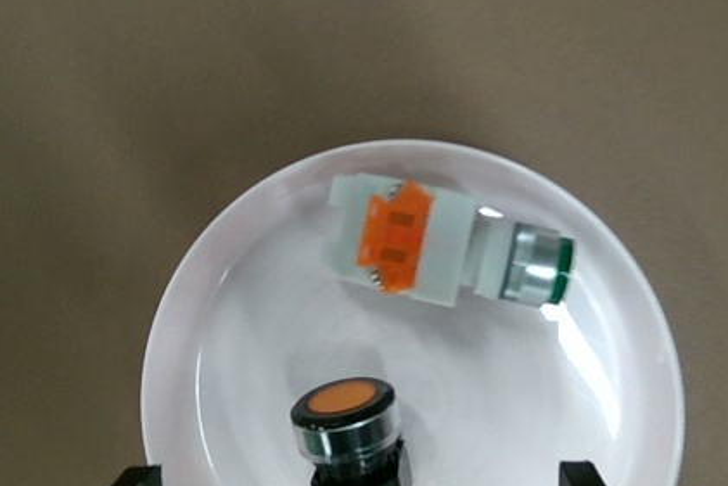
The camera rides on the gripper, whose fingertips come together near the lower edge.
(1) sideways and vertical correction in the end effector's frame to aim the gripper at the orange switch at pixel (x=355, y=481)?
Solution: To center the orange switch at pixel (x=355, y=481) on the tool axis, the gripper moves 0.005m to the left and 0.025m down.
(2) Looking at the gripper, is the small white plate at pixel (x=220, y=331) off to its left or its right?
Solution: To line up with the small white plate at pixel (x=220, y=331), the gripper must shift left.
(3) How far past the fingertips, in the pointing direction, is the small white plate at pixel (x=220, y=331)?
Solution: Looking down the gripper's axis, the fingertips are behind the small white plate at pixel (x=220, y=331) by 0.085m.
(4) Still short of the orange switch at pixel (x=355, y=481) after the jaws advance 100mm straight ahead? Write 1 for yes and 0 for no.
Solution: 0
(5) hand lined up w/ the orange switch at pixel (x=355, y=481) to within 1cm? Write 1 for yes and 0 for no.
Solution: 0
